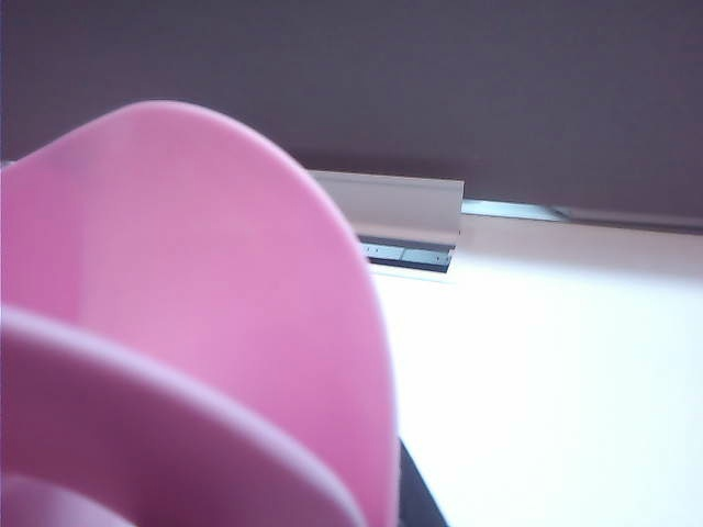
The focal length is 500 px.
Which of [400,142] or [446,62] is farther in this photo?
[400,142]

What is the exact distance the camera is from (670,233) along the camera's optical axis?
1.735 feet

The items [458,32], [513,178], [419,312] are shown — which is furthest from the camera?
[513,178]

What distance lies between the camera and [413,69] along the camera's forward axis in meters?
0.52

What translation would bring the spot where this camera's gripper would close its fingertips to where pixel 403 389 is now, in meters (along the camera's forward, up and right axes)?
(0.235, -0.047, 0.039)

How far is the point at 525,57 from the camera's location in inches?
19.08

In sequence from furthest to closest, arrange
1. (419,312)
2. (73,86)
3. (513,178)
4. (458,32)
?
(73,86), (513,178), (458,32), (419,312)

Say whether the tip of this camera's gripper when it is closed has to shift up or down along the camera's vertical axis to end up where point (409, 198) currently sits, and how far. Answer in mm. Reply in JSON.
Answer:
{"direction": "up", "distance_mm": 108}

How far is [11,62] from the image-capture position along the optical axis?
660 millimetres

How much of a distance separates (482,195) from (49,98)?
58.3 centimetres

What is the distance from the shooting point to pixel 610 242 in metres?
0.52

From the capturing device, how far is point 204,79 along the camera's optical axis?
0.59 meters

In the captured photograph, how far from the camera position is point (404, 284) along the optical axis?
1.483 ft

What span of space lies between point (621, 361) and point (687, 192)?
0.26 meters

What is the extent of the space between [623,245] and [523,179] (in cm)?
12.0

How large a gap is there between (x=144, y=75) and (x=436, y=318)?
1.554 feet

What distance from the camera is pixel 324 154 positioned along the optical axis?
0.60 metres

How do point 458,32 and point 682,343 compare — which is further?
point 458,32

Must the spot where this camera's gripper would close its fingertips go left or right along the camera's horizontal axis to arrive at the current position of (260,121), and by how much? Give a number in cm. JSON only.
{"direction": "left", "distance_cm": 10.7}

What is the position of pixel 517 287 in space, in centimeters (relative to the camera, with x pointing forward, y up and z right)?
(44.3, -2.2, 14.2)

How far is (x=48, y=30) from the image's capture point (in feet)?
2.03

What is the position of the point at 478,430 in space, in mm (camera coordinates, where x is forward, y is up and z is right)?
(297, -100, 71)

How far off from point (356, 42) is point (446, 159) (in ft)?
0.51

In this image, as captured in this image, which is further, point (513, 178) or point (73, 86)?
point (73, 86)

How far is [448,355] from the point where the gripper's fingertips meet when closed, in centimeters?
27.7

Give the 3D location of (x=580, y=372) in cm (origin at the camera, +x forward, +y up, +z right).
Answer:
(34.0, -7.5, 15.1)

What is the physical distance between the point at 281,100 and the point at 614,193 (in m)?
0.38
